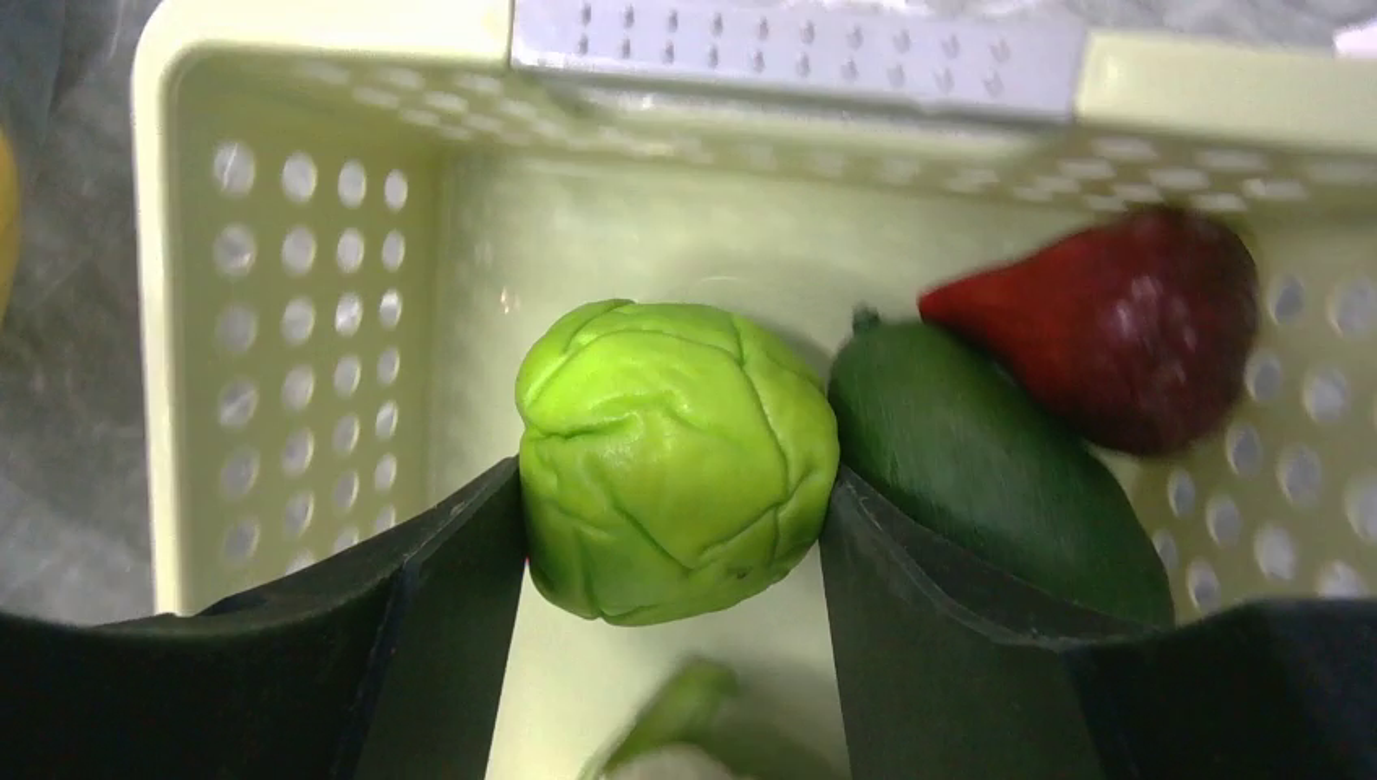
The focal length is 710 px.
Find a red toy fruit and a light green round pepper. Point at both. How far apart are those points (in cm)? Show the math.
Red toy fruit: pixel (1121, 325), depth ≈ 13.0 cm
Light green round pepper: pixel (674, 455), depth ≈ 11.9 cm
Difference across the image ≈ 8.5 cm
Depth difference = 13.0 - 11.9 = 1.1 cm
Distance = √(difference across the image² + depth difference²) = √(8.5² + 1.1²) = 8.6 cm
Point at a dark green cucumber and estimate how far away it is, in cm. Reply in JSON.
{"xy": [991, 472], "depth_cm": 13.4}
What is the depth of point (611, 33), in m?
0.10
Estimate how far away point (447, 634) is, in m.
0.10
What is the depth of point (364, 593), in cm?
7.7
